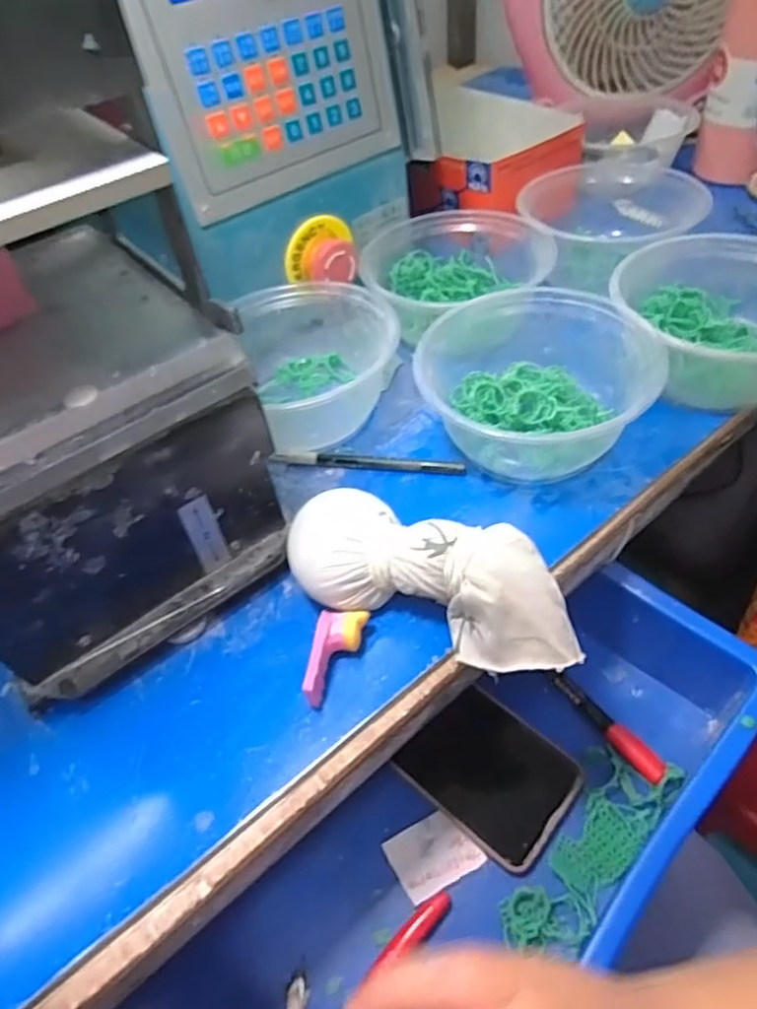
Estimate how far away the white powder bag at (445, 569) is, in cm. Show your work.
Opposite edges: (288, 535), (575, 631)
Actual span ≈ 14.9 cm
Apparent span = sqrt((575 - 288)^2 + (631 - 535)^2) = 303 px
Focal length ≈ 630 px
Depth = focal length * actual span / apparent span = 630 * 14.9 / 303 = 31.0 cm
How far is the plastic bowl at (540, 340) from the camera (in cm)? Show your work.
Opposite edges: (414, 378), (668, 378)
Actual span ≈ 15.3 cm
Apparent span = 668 - 414 = 254 px
Depth = focal length * actual span / apparent span = 630 * 15.3 / 254 = 37.9 cm
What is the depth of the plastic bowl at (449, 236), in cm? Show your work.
Opposite edges: (376, 294), (525, 221)
Actual span ≈ 12.0 cm
Apparent span = sqrt((525 - 376)^2 + (294 - 221)^2) = 166 px
Depth = focal length * actual span / apparent span = 630 * 12.0 / 166 = 45.5 cm
